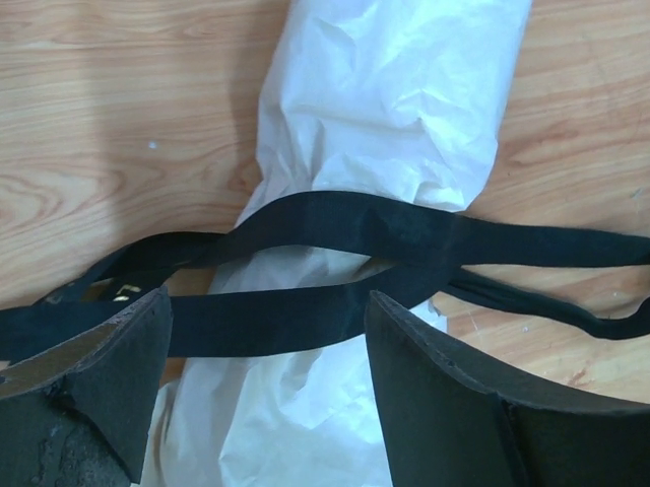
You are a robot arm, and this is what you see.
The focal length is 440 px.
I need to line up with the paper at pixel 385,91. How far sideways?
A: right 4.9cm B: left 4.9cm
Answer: A
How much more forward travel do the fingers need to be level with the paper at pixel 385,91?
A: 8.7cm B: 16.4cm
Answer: A
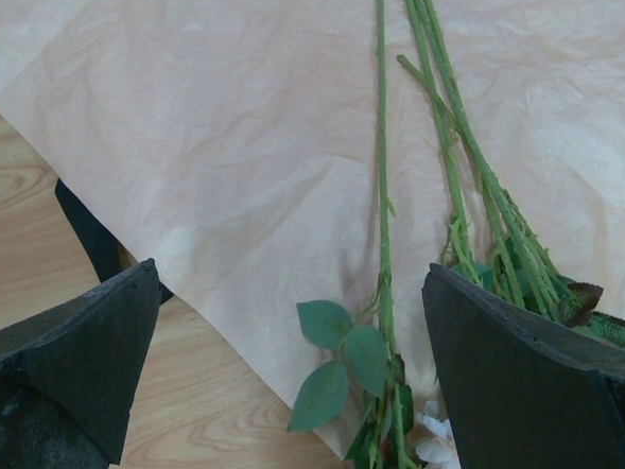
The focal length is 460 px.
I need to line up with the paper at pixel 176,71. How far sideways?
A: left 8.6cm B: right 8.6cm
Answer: A
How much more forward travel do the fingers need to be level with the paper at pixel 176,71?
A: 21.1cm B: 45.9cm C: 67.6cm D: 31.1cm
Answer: A
